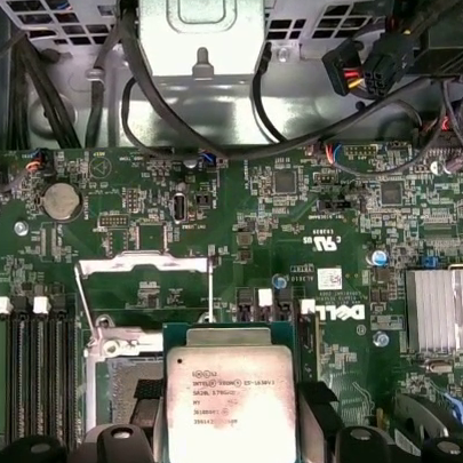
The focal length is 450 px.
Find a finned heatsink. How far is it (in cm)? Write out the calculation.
Pixel: (455, 309)
Endpoints: (453, 270), (456, 351)
Size in the image = √((456 − 453)² + (351 − 270)²) = 81 px
Real size ≈ 4.1 cm
Distance from the camera = focal length × real size / size in the image = 450 × 4.1 / 81 = 22.8 cm
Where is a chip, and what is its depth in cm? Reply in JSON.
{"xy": [285, 177], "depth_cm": 25.0}
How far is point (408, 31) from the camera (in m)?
0.168
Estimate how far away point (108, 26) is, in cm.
24.2
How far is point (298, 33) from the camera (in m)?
0.254
